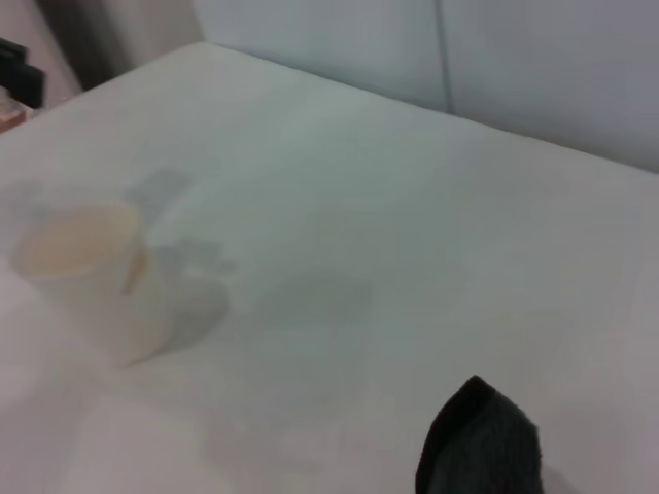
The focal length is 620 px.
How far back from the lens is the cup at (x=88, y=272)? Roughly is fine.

~32 cm

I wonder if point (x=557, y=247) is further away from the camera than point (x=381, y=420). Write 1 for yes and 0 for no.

1

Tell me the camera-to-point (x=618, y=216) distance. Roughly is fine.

~36 cm

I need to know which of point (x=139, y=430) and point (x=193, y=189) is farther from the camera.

point (x=193, y=189)

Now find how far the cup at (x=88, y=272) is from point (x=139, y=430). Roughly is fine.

~9 cm

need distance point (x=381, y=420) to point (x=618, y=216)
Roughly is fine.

~18 cm

